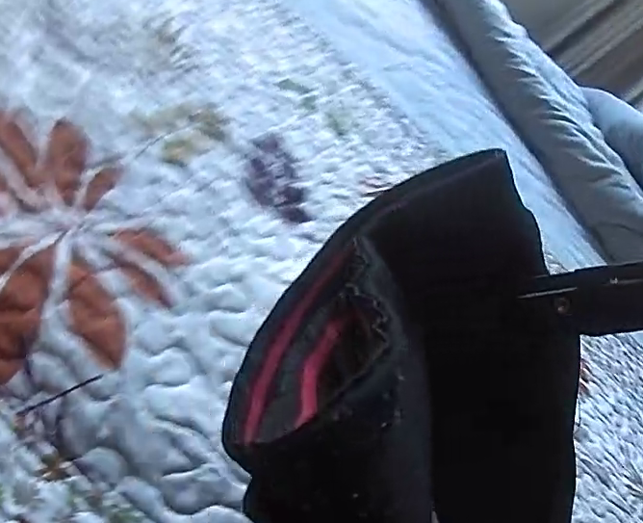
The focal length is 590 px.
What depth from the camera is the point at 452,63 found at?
3.636 ft

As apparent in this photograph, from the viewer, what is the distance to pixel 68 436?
0.735 feet

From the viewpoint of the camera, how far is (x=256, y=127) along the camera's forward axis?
0.464 metres

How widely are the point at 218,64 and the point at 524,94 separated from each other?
818mm

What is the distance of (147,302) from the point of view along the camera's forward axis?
29.0 centimetres

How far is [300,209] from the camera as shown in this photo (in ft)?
1.446

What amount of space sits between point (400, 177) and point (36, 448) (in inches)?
18.53

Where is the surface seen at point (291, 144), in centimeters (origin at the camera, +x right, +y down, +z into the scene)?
(-2.6, -9.7, 48.5)

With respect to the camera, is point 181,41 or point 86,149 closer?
point 86,149

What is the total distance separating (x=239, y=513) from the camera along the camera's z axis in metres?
0.253

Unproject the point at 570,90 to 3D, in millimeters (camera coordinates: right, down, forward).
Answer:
(593, -444, 1322)

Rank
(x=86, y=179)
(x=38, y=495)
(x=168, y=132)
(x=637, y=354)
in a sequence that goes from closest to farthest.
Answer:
(x=38, y=495)
(x=86, y=179)
(x=168, y=132)
(x=637, y=354)

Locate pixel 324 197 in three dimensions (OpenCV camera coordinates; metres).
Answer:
(0.002, -0.051, 0.475)

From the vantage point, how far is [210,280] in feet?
1.081

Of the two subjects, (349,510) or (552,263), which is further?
(552,263)

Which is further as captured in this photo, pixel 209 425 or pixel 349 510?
pixel 209 425

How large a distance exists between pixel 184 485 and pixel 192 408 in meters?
0.039

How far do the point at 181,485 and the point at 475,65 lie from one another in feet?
3.805

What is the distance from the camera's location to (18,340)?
0.766 feet

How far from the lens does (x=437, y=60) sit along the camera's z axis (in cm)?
105.1

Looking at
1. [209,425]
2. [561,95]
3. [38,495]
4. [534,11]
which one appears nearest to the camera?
[38,495]

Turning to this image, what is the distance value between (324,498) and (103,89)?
0.356m

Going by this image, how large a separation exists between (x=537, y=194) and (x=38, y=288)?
0.872m
